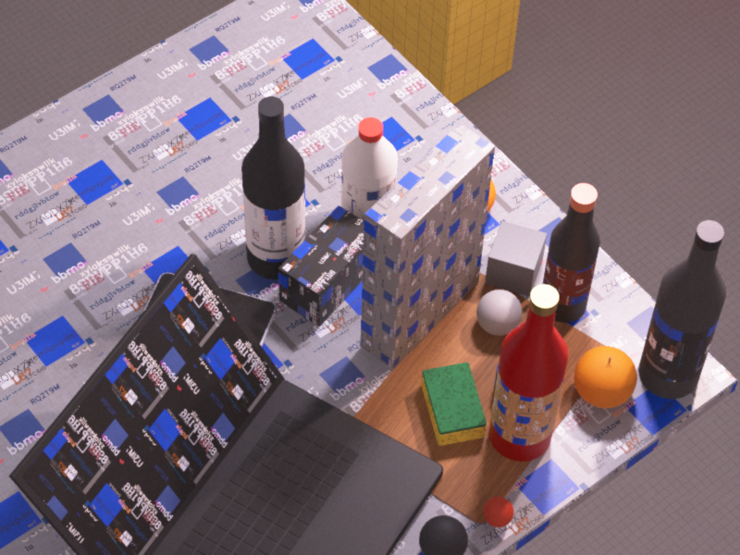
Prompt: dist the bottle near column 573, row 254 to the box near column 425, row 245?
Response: About 0.20 m apart.

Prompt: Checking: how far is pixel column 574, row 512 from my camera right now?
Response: I'd estimate 3.16 m.

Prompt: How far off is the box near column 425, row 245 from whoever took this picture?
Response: 2.16 m.

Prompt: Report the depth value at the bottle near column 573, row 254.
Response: I'd estimate 2.24 m.

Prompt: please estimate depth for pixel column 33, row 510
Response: About 2.20 m.

